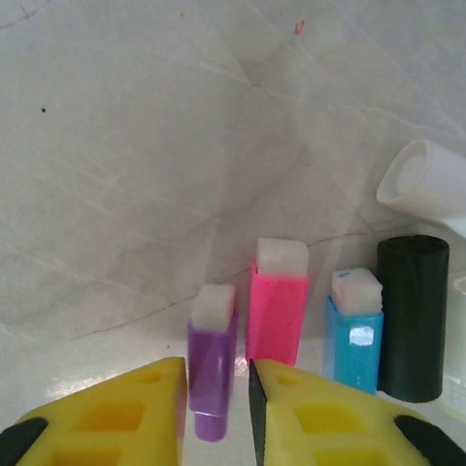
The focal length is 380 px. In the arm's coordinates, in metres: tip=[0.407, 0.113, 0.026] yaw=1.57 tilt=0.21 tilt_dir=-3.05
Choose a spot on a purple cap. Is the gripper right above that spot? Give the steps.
Purple cap: pixel (213, 374)
Spot straight below the gripper: (219, 378)
Error right in the picture ≈ -0.002 m
Error up in the picture ≈ 0.001 m
Picture right, in the arm's axes = (cos(yaw), sin(yaw)) = (cos(1.57), sin(1.57)) = (0.001, 1.000)
Picture up, in the arm's axes = (-sin(yaw), cos(yaw)) = (-1.000, 0.001)
Move = error right * picture right + error up * picture up = -0.002 * (0.001, 1.000) + 0.001 * (-1.000, 0.001) = (-0.001, -0.002) m
Target = tip + move = (0.407, 0.113) + (-0.001, -0.002) = (0.406, 0.111) m
Length of the move = sqrt((-0.001)^2 + (-0.002)^2) = 0.002 m
Lined up (within 0.02 m)? 0.002 < 0.02, so yes
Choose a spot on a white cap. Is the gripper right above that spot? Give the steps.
White cap: pixel (460, 194)
Spot straight below the gripper: (219, 378)
Error right in the picture ≈ 0.050 m
Error up in the picture ≈ 0.045 m
Picture right, in the arm's axes = (cos(yaw), sin(yaw)) = (cos(1.57), sin(1.57)) = (0.001, 1.000)
Picture up, in the arm's axes = (-sin(yaw), cos(yaw)) = (-1.000, 0.001)
Move = error right * picture right + error up * picture up = 0.050 * (0.001, 1.000) + 0.045 * (-1.000, 0.001) = (-0.045, 0.050) m
Target = tip + move = (0.407, 0.113) + (-0.045, 0.050) = (0.362, 0.163) m
Length of the move = sqrt((-0.045)^2 + 0.050^2) = 0.067 m
Lined up (within 0.02 m)? 0.067 >= 0.02, so no
